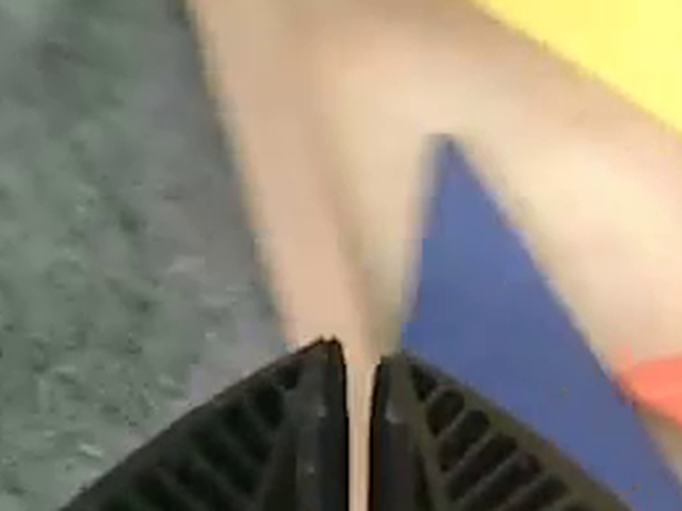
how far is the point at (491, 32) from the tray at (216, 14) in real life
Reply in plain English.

Best guess: 3.3 centimeters.

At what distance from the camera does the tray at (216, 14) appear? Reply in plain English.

Roughly 14.0 centimeters from the viewpoint.

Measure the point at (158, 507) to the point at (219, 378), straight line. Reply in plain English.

That's roughly 5.7 centimeters.

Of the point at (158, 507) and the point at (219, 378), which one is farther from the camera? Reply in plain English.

Probably the point at (219, 378).

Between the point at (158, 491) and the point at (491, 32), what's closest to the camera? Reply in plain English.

The point at (158, 491) is closer to the camera.

